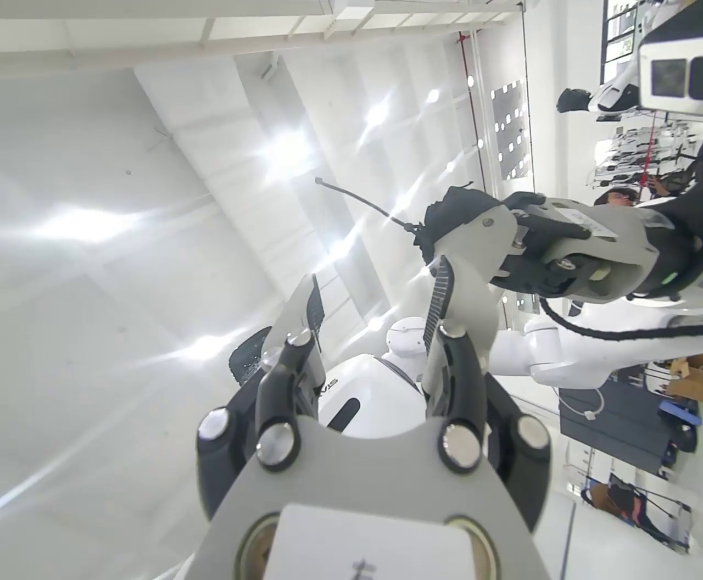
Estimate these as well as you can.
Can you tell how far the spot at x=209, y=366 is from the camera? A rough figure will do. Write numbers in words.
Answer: Two hundred sixty-five centimetres
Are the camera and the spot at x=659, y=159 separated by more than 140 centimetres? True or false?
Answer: True
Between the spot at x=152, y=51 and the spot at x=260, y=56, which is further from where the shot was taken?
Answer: The spot at x=260, y=56
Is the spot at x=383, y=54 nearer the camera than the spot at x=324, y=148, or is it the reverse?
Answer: The spot at x=324, y=148
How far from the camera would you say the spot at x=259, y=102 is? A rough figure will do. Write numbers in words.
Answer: Two hundred seventy-nine centimetres
